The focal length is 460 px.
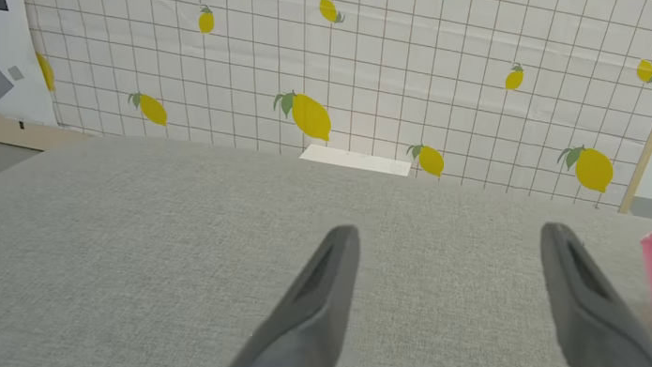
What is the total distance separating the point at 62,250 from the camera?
0.33 m

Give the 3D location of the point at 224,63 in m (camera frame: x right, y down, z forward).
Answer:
(-0.191, -0.237, 0.972)

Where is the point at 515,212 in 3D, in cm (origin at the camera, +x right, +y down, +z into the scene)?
(16.7, 2.5, 38.1)

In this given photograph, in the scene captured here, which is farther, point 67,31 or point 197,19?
point 67,31

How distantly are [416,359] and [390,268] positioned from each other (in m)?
0.07

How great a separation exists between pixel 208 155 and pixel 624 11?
28.00 inches

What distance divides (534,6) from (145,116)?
2.723ft

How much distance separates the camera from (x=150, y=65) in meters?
1.02

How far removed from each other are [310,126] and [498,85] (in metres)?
0.39

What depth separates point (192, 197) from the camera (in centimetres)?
38.3

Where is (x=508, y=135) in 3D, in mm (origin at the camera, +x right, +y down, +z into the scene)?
(360, -99, 858)

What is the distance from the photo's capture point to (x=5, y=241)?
0.34 metres

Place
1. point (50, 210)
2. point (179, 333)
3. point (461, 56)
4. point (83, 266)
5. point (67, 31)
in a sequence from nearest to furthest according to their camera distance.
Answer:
1. point (179, 333)
2. point (83, 266)
3. point (50, 210)
4. point (461, 56)
5. point (67, 31)

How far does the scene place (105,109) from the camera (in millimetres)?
1115

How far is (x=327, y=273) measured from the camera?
0.297 feet

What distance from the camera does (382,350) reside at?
24.0cm

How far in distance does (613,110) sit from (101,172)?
80.9 centimetres

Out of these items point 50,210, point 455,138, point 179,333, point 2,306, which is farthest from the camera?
point 455,138

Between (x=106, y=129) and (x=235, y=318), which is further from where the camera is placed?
(x=106, y=129)

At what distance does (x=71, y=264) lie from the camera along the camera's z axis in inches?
12.30

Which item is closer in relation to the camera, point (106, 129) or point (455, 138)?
point (455, 138)

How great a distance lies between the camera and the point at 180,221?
13.80 inches

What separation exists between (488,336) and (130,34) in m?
0.97
